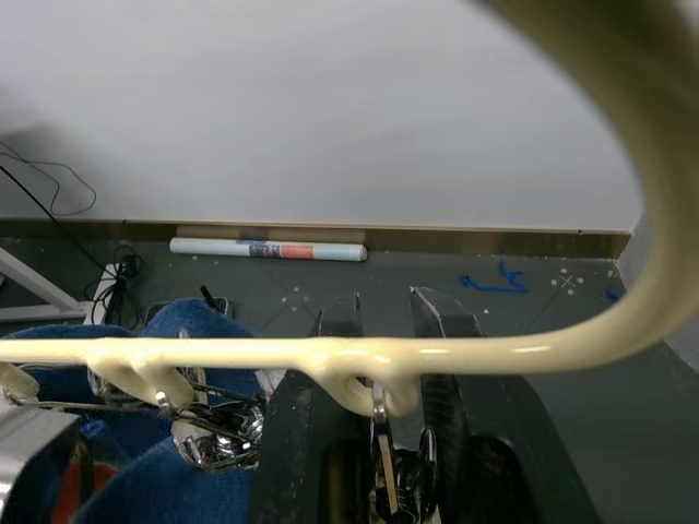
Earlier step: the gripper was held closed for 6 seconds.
Depth of the paper roll at pixel <267, 249> from the viewer?
Answer: 1.252 metres
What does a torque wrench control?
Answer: How tightly a fastener is turned
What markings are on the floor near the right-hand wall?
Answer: Blue marks and white dots
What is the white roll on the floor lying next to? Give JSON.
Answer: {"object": "white roll", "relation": "next to", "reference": "wall baseboard"}
If I drew a straight line from the paper roll at pixel <267, 249> to the spot at <499, 385>, how long would it be?
Answer: 1.217 metres
How much distance lies between the spot at <350, 354> and the spot at <640, 329>, point to point?
Answer: 0.047 metres
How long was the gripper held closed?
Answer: The gripper was held closed for 6 seconds.
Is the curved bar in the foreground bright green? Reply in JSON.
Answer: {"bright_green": false, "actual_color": "cream"}
